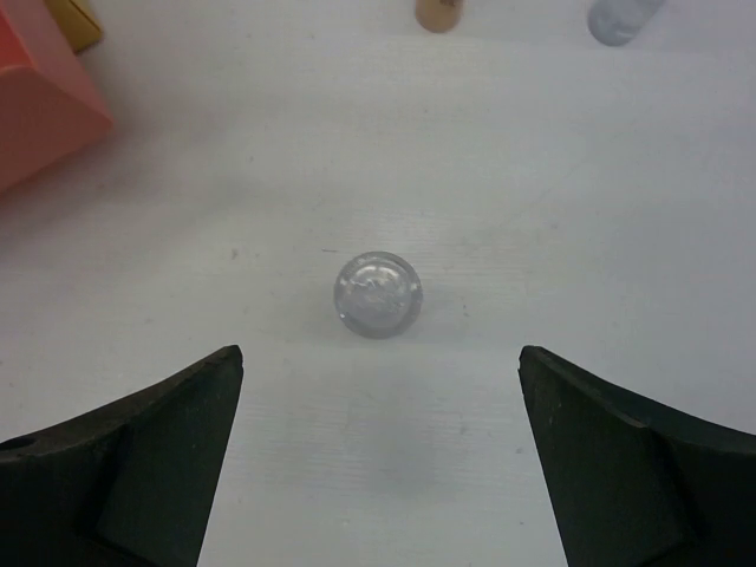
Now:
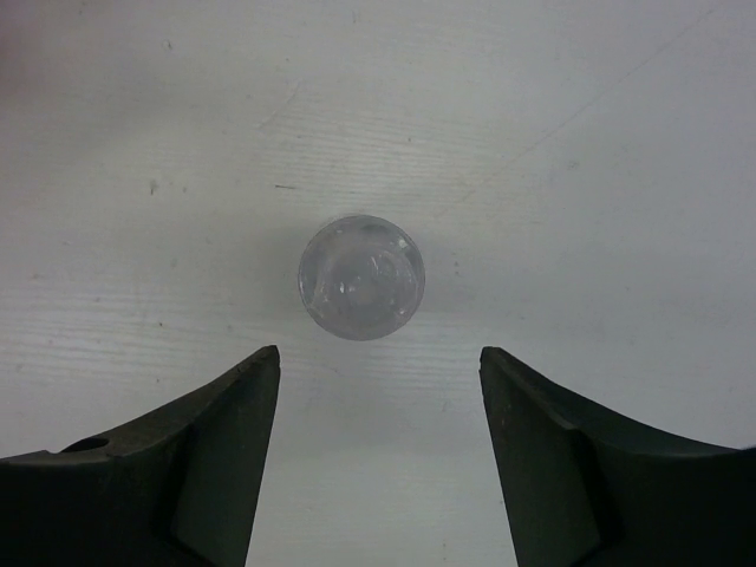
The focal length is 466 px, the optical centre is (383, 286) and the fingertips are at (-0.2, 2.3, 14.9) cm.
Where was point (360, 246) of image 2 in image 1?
[375, 267]
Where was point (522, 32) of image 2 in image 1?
[508, 129]
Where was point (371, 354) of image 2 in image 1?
[399, 382]
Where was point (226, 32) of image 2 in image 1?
[289, 147]
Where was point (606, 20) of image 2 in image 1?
[574, 115]
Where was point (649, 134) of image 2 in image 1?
[618, 198]
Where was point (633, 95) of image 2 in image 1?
[602, 168]
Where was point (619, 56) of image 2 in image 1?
[587, 139]
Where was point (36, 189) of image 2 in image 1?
[152, 258]
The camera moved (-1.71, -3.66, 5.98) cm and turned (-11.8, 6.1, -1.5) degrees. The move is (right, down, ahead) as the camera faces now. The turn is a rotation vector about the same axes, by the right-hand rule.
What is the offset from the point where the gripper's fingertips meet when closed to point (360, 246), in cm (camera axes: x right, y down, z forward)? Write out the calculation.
Same point in image 1: (375, 267)
Lens distortion: small
Without the rotation = (375, 267) rotated by (11.8, -6.1, 1.5) degrees = (326, 167)
Parallax in y = 167 - 246 = -79 px
Pixels from centre = 167 - 286 = -119 px
Depth = (focal length * move down - pixels from centre * move ahead) / parallax = (466 * (-3.66) - (-119) * 5.98) / (-79) = (-1705.56 - (-711.62)) / (-79) = -993.94 / (-79) = 12.6 cm
Right of the camera = (x - centre x) * depth / focal length = (360 - 383) * 12.6 / 466 = -0.6 cm
Down from the camera = (y - centre y) * depth / focal length = (246 - 286) * 12.6 / 466 = -1.1 cm
Offset = (right, down, depth) - fingertips = (-0.6, -1.1, 12.6) - (-0.2, 2.3, 14.9) = (-0.4, -3.4, -2.3) cm
If I closed now, would that point be between the fingertips? no
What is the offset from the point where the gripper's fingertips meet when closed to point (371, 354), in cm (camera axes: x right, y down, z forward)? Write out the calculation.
Same point in image 1: (399, 382)
Lens distortion: small
Without the rotation = (399, 382) rotated by (11.8, -6.1, 1.5) degrees = (348, 284)
Parallax in y = 284 - 354 = -70 px
Pixels from centre = 284 - 286 = -2 px
Depth = (focal length * move down - pixels from centre * move ahead) / parallax = (466 * (-3.66) - (-2) * 5.98) / (-70) = (-1705.56 - (-11.96)) / (-70) = -1693.6 / (-70) = 24.2 cm
Right of the camera = (x - centre x) * depth / focal length = (371 - 383) * 24.2 / 466 = -0.6 cm
Down from the camera = (y - centre y) * depth / focal length = (354 - 286) * 24.2 / 466 = 3.5 cm
Offset = (right, down, depth) - fingertips = (-0.6, 3.5, 24.2) - (-0.2, 2.3, 14.9) = (-0.4, 1.2, 9.3) cm
If I closed now, would that point be between the fingertips? no
